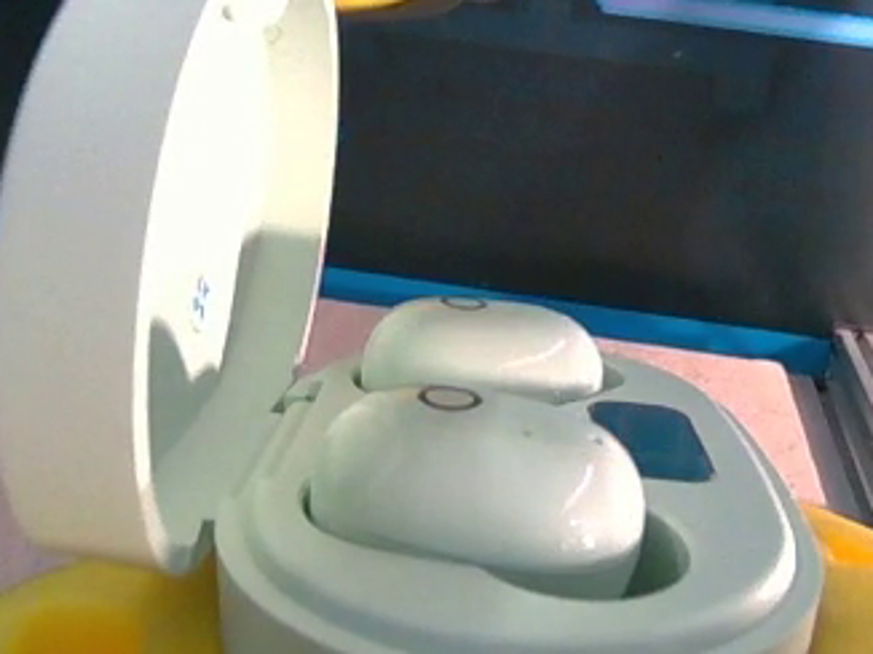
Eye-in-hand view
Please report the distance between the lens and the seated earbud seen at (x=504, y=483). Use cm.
About 6.0 centimeters.

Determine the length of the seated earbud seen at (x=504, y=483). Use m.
About 0.020 meters.

